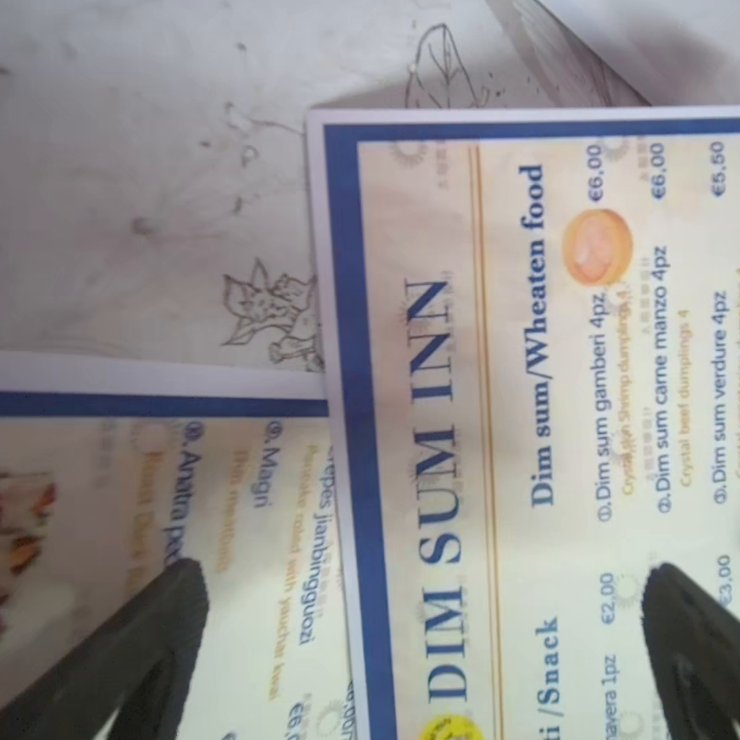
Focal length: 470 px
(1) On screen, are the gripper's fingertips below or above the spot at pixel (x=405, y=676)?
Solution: above
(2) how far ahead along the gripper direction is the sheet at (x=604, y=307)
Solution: 0.05 m
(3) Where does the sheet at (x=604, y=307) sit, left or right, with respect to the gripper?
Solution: right
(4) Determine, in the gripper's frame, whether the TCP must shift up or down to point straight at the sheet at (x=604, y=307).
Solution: up
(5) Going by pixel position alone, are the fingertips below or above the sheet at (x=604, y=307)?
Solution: below
